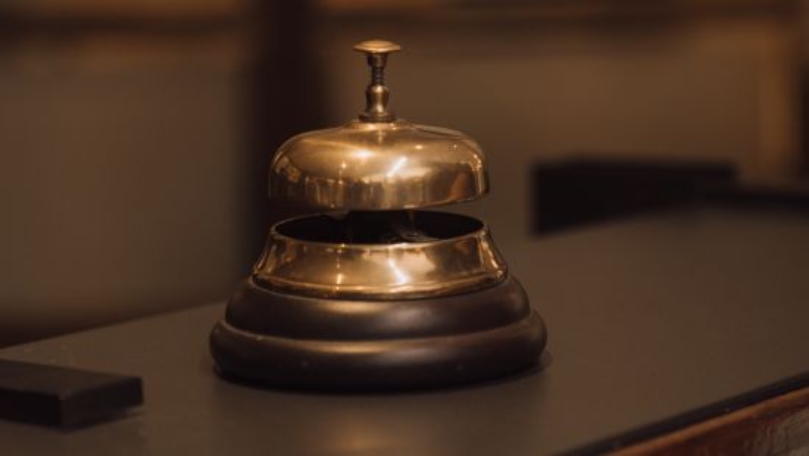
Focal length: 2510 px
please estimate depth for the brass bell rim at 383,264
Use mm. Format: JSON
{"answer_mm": 751}

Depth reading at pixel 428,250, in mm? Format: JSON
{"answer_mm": 755}

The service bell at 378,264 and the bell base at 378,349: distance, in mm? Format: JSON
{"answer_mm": 28}

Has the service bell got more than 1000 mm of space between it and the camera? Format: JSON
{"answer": false}

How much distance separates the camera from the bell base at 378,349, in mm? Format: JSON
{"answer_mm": 739}

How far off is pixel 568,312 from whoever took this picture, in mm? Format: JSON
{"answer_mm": 860}

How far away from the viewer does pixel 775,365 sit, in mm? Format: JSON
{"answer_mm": 773}

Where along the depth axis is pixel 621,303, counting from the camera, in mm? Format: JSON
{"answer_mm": 874}

